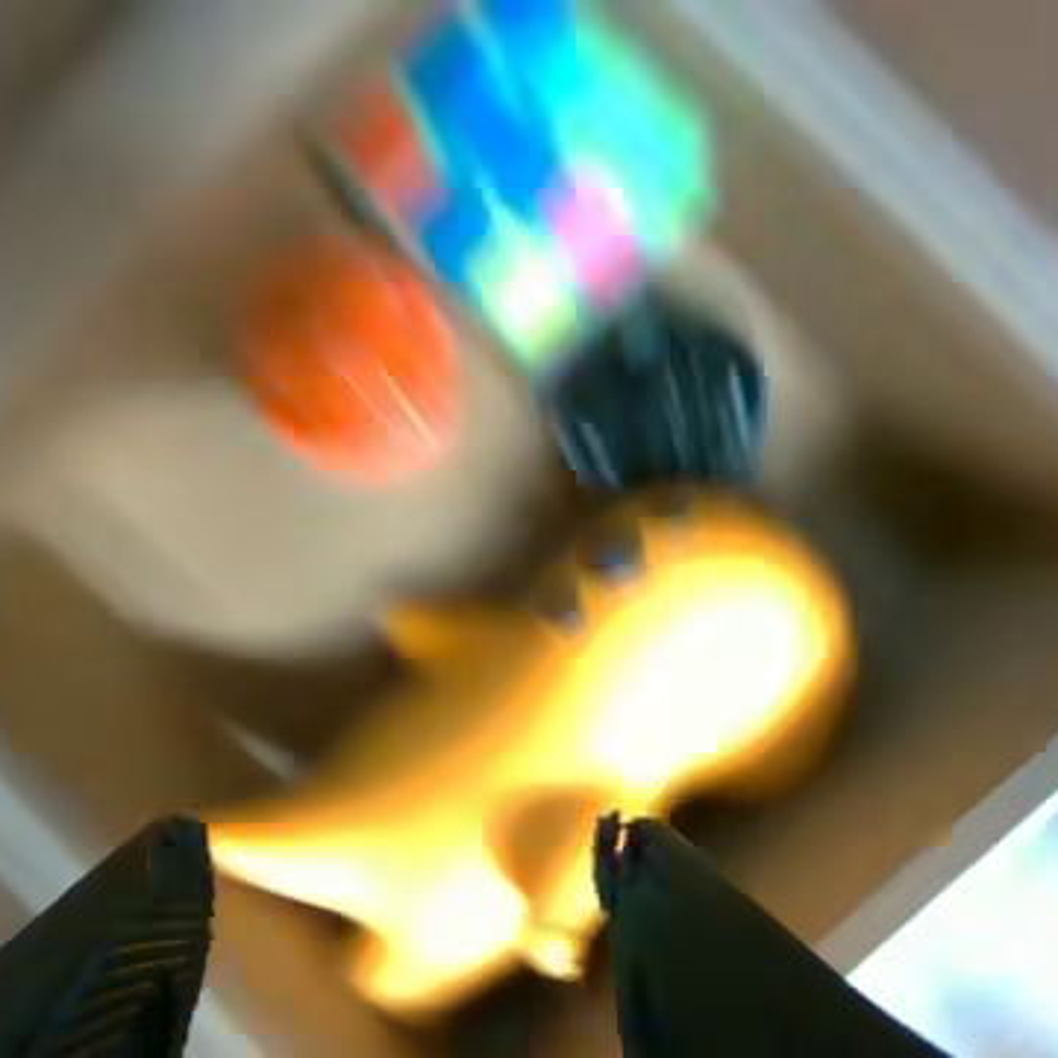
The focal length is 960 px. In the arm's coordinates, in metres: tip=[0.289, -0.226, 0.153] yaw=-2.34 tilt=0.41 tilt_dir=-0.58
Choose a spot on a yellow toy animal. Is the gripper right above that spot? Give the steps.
Yellow toy animal: at (633, 695)
Where the gripper would land: (435, 643)
Error right in the image ≈ 0.041 m
Error up in the image ≈ -0.003 m
Image right, in the arm's axes = (cos(yaw), sin(yaw)) = (cos(-2.34), sin(-2.34)) = (-0.696, -0.718)
Image up, in the arm's axes = (-sin(yaw), cos(yaw)) = (0.718, -0.696)
Move = error right × image right + error up × image up = 0.041 × (-0.696, -0.718) + (-0.003) × (0.718, -0.696) = (-0.031, -0.027) m
Goal = tip + move = (0.289, -0.226) + (-0.031, -0.027) = (0.258, -0.253) m
Length of the move = √((-0.031)² + (-0.027)²) = 0.041 m
Lined up (within 0.02 m)? 0.041 ≥ 0.02, so no
